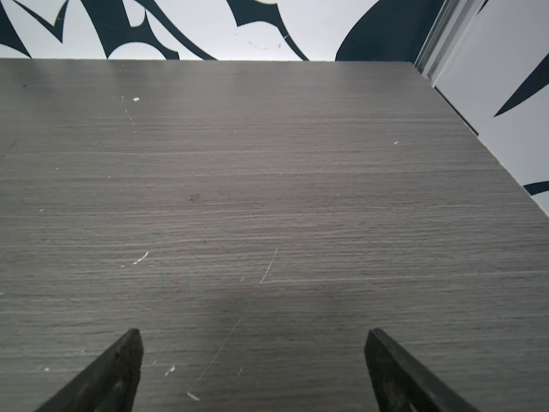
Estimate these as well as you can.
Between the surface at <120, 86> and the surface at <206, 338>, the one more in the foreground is the surface at <206, 338>.
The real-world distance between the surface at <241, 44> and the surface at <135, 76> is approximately 17 centimetres.
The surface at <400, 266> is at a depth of 17 centimetres.
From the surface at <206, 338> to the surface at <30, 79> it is 41 centimetres.
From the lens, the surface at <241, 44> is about 37 centimetres away.
